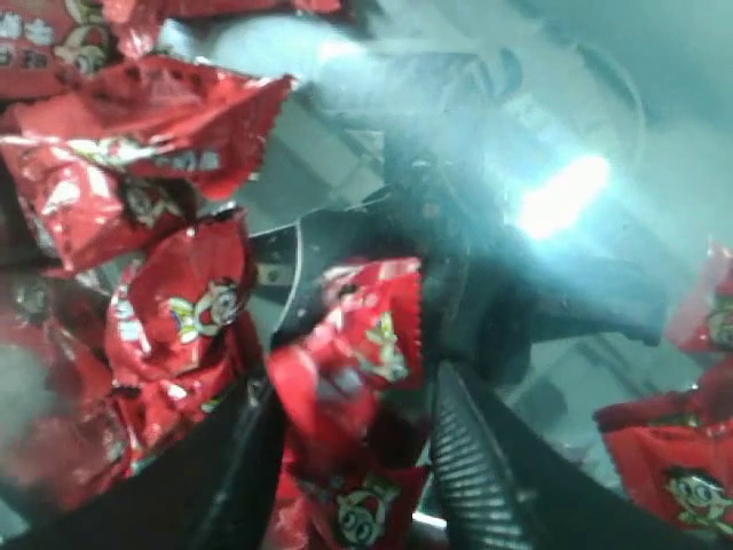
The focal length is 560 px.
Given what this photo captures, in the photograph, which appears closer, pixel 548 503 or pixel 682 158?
pixel 548 503

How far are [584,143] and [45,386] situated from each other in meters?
0.12

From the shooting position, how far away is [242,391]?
9.9 centimetres

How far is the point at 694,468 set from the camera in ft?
0.36

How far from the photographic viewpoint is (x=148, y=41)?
10.0cm

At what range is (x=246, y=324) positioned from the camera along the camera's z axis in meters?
0.12

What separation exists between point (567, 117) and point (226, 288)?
2.99 inches

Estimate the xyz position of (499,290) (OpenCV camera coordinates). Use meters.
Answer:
(0.029, 0.009, 0.120)

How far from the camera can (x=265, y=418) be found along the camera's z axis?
0.10 meters

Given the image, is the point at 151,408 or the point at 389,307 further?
the point at 151,408

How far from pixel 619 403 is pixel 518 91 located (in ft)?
0.23

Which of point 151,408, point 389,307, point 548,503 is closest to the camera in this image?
point 548,503

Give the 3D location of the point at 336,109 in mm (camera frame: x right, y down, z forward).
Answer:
(-6, -28, 113)

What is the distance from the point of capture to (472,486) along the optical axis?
90mm

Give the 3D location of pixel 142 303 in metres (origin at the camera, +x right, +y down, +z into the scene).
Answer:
(-0.043, 0.010, 0.110)

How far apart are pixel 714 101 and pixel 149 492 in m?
0.11

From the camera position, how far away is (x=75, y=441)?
0.12 m

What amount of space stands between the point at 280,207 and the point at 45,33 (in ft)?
0.17

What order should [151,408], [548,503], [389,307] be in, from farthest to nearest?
[151,408], [389,307], [548,503]

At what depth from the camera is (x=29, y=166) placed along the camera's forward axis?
10.3cm

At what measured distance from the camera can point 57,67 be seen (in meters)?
0.10

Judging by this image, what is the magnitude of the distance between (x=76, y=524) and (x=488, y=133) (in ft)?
0.30

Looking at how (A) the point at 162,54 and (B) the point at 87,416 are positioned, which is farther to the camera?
(B) the point at 87,416
